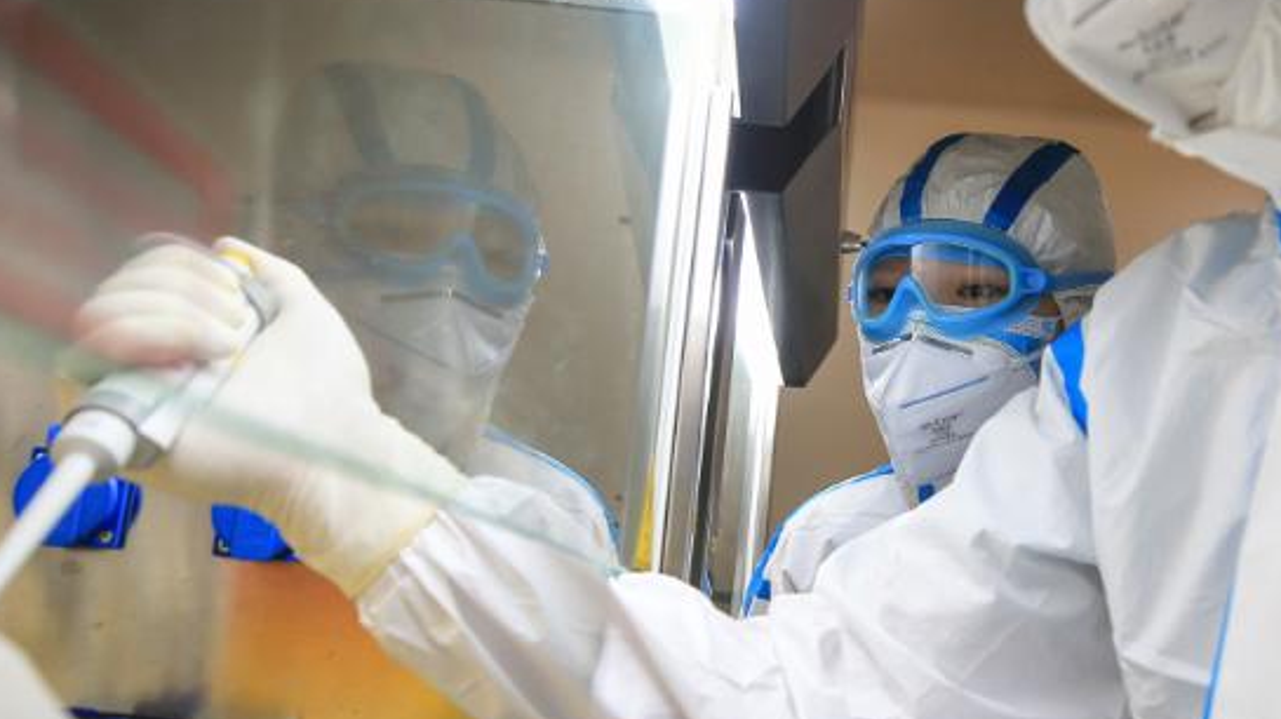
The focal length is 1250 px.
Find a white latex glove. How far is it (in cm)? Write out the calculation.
Position in the image: (273, 407)
Edge pixels: (123, 266), (410, 539)
Size in pixels = sqrt((410 - 123)^2 + (539 - 266)^2) = 396 px
Physical size ≈ 16.4 cm
Distance = focal length * physical size / size in pixels = 1250 * 16.4 / 396 = 51.8 cm
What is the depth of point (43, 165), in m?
0.402
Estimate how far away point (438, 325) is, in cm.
61.1
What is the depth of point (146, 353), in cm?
41.9
